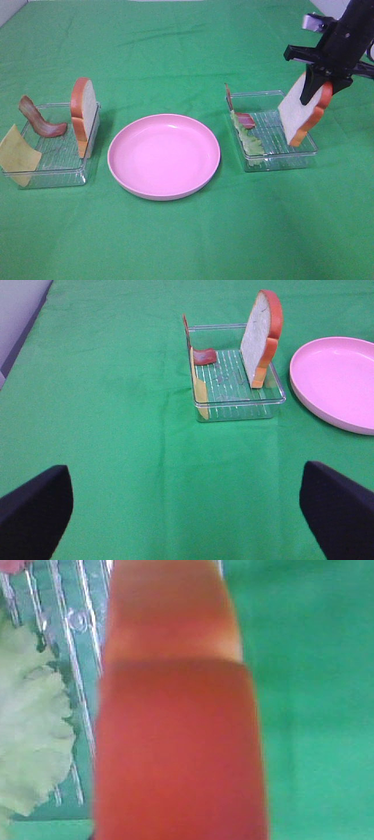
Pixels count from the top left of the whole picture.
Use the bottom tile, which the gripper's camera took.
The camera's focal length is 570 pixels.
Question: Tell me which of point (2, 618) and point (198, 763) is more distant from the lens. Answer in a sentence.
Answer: Point (2, 618) is farther.

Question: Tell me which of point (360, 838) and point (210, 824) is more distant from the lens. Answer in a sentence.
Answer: Point (360, 838) is farther.

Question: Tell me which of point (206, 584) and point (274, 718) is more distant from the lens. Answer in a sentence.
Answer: Point (274, 718) is farther.

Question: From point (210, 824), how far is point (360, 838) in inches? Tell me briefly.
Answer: Close to 8.0 inches.

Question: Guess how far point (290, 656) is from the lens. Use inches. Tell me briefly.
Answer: Depth: 8.8 inches.

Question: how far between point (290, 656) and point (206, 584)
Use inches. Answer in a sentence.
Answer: It comes to 5.7 inches.

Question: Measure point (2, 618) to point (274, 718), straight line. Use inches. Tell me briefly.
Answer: Somewhere around 4.6 inches.

